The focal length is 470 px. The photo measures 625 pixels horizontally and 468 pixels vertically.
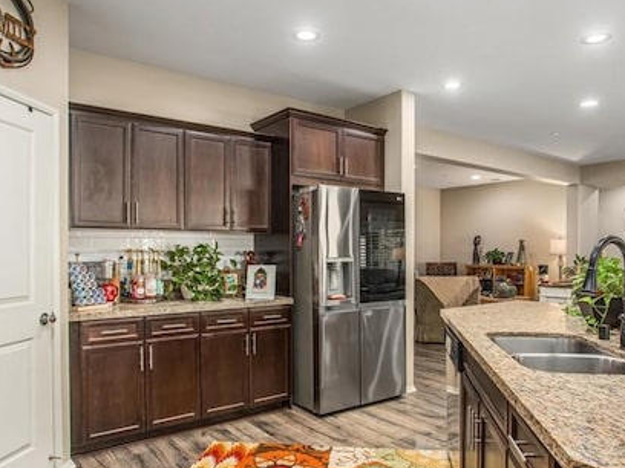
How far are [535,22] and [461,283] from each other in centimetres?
405

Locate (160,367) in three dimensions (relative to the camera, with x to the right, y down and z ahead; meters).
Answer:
(-1.06, 0.95, 3.31)

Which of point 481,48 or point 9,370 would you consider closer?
point 9,370

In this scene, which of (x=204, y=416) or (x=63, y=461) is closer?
(x=63, y=461)

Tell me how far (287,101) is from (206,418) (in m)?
2.94

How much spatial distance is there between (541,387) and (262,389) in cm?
286

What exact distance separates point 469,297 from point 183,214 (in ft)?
14.5

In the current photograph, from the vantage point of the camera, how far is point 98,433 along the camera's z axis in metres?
3.06

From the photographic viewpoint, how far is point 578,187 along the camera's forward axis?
25.8ft

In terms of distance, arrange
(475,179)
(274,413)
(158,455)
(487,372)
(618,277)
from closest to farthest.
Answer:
(487,372), (618,277), (158,455), (274,413), (475,179)

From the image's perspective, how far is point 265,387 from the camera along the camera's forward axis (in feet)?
12.4

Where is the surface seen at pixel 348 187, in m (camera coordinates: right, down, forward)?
(0.33, -0.40, 4.16)

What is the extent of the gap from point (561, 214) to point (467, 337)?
8390 millimetres

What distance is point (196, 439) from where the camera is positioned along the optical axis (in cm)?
325

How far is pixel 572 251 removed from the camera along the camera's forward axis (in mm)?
8044

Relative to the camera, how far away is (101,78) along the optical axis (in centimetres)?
373

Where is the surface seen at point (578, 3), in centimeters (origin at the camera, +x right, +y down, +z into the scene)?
(158, -136, 278)

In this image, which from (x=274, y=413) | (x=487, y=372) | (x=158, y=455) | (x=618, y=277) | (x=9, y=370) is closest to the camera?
(x=487, y=372)

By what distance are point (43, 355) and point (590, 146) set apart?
6809mm

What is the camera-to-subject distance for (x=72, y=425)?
300cm

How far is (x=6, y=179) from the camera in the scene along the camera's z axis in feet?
8.10

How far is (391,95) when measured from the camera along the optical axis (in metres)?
4.45

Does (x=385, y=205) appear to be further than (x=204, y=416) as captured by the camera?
Yes
